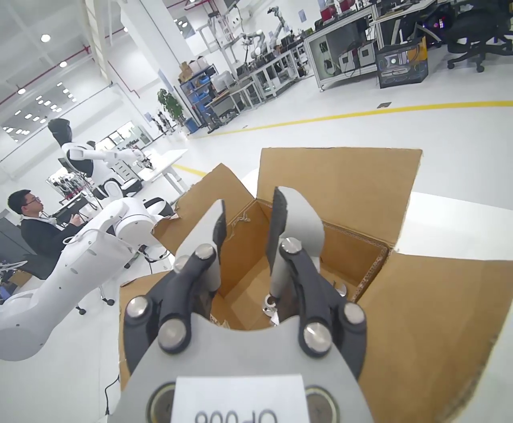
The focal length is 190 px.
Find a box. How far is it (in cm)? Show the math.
Position in the image: (401, 63)
Edge pixels: (377, 66), (427, 59)
Apparent size = √((427 - 377)² + (66 - 59)²) = 50 px
True size ≈ 51.5 cm
Depth = focal length × true size / apparent size = 190 × 51.5 / 50 = 195.7 cm
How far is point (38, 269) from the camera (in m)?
1.526
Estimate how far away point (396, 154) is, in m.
0.231
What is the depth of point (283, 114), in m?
3.478
